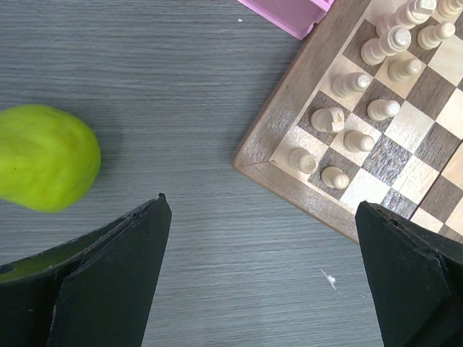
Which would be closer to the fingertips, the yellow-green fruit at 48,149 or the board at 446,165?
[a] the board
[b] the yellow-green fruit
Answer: [b] the yellow-green fruit
